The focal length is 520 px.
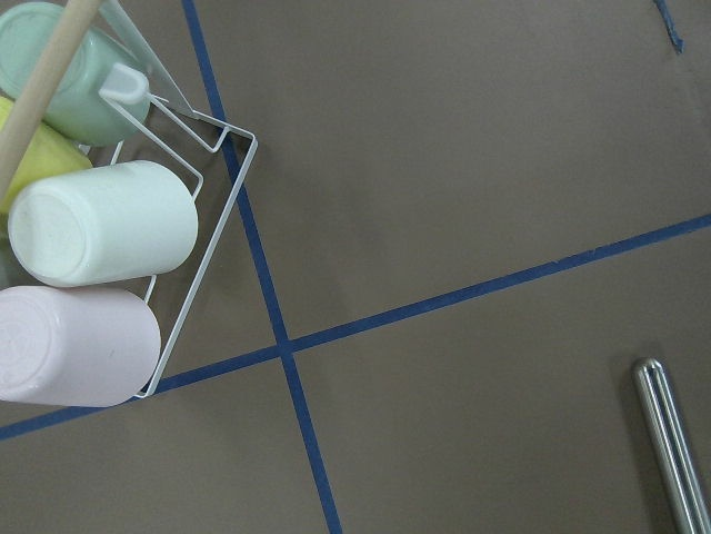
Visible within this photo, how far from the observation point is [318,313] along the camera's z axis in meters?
0.422

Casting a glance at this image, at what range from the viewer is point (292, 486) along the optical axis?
0.407 metres

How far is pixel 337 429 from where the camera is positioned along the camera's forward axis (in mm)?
412

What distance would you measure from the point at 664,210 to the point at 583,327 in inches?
4.85

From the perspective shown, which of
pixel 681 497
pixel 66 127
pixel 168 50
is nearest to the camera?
pixel 66 127

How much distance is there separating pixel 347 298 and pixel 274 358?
7.6 cm

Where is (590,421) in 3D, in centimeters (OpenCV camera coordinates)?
(18.8, 12.1, 41.5)

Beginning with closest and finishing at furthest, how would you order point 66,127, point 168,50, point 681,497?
point 66,127
point 681,497
point 168,50

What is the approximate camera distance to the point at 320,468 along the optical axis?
0.408 meters

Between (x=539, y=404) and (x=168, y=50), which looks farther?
(x=168, y=50)

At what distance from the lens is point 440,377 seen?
1.371 ft

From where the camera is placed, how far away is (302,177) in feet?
1.426

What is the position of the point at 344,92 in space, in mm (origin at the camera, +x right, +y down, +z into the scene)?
(-10, -152, 444)

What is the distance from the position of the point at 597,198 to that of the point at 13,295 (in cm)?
42.2

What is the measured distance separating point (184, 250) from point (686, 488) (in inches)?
16.22

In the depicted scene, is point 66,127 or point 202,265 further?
point 202,265

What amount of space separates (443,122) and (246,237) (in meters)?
0.194

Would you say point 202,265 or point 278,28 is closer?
point 202,265

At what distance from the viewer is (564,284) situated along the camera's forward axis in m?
0.428

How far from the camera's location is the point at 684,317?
426 mm

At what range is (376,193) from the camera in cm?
43.4

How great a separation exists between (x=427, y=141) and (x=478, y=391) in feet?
0.693

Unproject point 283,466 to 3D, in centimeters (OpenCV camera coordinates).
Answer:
(-5.7, 15.5, 40.8)
